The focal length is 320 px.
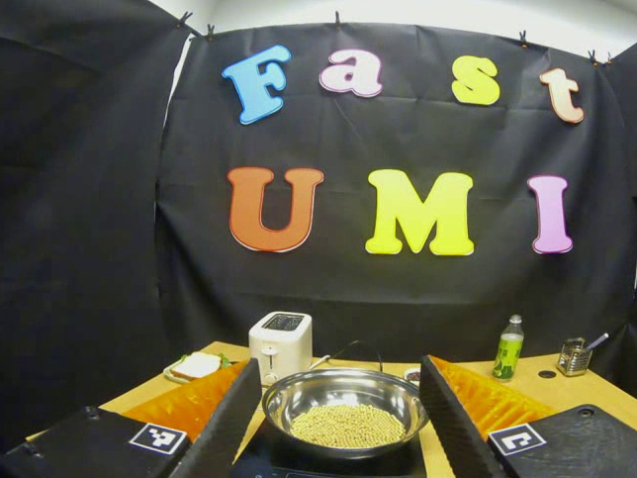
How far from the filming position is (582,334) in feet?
2.354

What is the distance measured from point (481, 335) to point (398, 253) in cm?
39.4

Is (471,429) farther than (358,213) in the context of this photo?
No

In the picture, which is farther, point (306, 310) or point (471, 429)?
point (306, 310)

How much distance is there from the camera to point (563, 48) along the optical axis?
0.887 m

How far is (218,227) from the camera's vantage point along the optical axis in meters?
0.937

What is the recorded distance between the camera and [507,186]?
0.823 metres

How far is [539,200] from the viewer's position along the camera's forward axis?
0.790m

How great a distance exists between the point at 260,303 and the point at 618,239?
48.70 inches

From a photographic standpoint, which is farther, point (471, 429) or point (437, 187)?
point (437, 187)

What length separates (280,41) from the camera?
950 millimetres

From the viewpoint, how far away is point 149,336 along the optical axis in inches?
35.14

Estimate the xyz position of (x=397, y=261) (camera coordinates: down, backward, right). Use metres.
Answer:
(0.076, -0.889, 0.225)

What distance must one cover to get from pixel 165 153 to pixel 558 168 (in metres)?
1.307

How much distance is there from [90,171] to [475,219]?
3.765ft

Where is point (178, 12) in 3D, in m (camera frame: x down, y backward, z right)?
(-1.134, -0.965, -0.675)

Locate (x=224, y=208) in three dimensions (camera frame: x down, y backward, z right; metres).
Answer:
(-0.104, -0.940, -0.292)

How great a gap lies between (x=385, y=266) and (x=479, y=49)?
973mm

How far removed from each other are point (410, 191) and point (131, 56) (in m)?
1.081

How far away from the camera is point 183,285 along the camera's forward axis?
3.093 ft

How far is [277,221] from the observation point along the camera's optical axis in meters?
0.928
